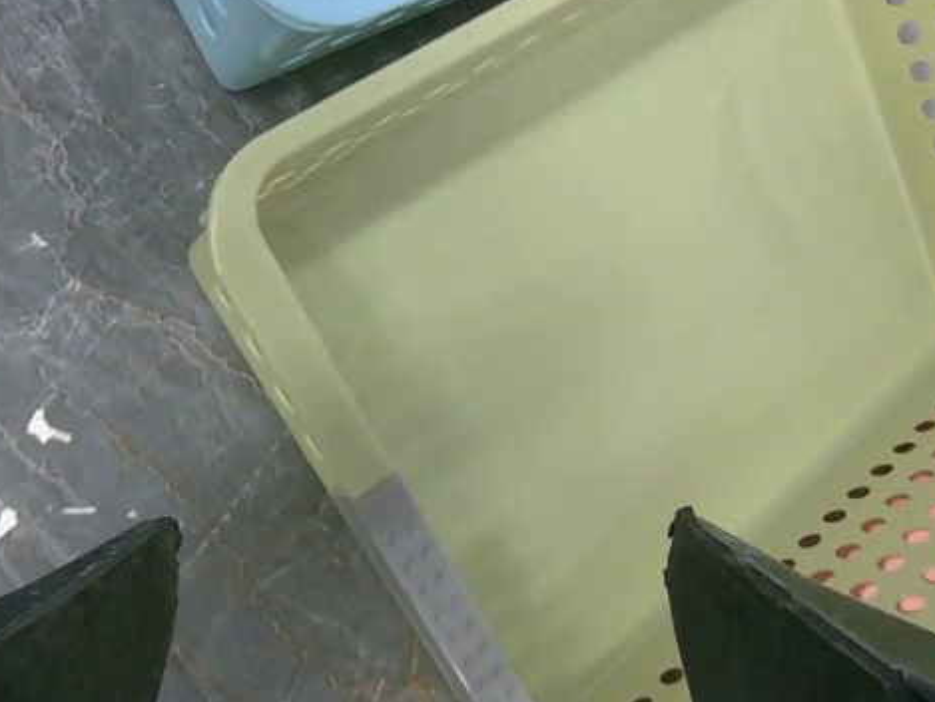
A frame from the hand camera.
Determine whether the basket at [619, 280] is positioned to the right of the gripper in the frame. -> yes
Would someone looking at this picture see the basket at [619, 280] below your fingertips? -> No.
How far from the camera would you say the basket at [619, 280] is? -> The distance from the camera to the basket at [619, 280] is 0.288 m.
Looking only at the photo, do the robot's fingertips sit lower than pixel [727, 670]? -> No.
